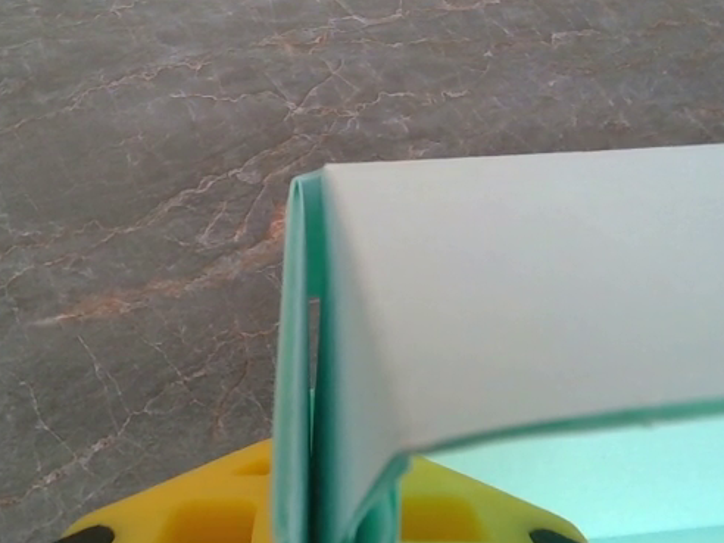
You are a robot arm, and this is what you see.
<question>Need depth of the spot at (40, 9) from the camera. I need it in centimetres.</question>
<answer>The camera is 26.5 cm from the spot at (40, 9).</answer>
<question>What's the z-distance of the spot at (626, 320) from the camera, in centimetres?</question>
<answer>8.1 cm, roughly.</answer>
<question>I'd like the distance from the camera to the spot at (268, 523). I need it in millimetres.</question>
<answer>The camera is 68 mm from the spot at (268, 523).</answer>
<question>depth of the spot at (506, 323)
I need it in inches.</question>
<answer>3.1 in from the camera.</answer>
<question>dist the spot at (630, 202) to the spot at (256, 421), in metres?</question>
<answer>Around 0.141 m.</answer>
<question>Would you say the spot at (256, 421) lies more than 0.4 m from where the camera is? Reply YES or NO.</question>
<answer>NO.</answer>
